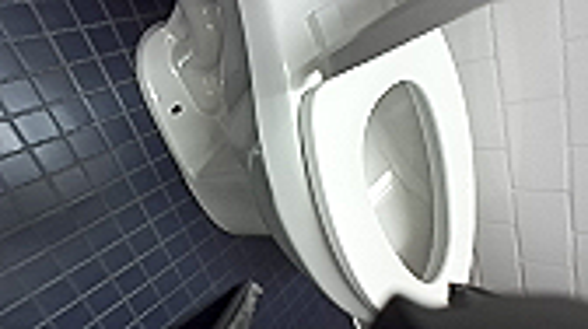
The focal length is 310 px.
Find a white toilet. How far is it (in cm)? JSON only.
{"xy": [320, 152], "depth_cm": 30.1}
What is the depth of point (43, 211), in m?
0.509
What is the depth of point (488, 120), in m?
0.540
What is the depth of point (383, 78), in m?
0.349
